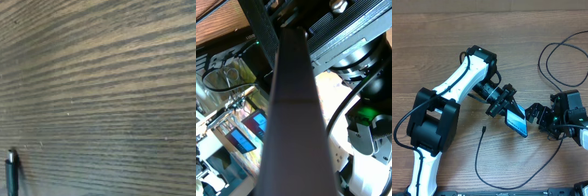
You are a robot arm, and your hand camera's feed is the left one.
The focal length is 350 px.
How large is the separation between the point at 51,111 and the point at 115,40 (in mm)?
72

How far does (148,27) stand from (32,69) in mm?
89

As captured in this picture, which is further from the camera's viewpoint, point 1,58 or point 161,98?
point 1,58

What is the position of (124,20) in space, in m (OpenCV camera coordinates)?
(0.010, -0.030, 0.133)

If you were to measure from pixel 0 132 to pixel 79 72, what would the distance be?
4.47 inches

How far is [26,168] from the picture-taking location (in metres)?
0.25

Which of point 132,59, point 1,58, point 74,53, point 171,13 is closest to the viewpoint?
point 171,13

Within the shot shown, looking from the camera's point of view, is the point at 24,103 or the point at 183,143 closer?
the point at 183,143

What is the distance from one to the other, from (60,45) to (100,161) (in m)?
0.06

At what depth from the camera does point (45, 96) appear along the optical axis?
0.20 m

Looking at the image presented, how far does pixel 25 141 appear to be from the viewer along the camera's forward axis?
0.24 metres

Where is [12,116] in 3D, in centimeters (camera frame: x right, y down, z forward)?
(-5.3, 1.1, 23.6)

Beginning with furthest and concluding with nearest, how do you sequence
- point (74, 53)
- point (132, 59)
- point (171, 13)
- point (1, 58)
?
1. point (1, 58)
2. point (74, 53)
3. point (132, 59)
4. point (171, 13)

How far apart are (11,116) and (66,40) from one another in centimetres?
9.1

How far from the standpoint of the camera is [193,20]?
11.1cm

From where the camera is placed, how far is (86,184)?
20.0 centimetres

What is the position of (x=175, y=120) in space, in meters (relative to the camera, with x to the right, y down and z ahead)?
(0.030, 0.008, 0.134)

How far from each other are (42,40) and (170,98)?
0.08 metres

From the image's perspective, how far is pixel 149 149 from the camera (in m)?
0.15

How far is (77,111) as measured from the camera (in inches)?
7.09

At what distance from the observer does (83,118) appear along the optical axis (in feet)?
0.59

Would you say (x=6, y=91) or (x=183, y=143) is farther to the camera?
(x=6, y=91)

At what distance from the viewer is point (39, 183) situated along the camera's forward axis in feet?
0.80
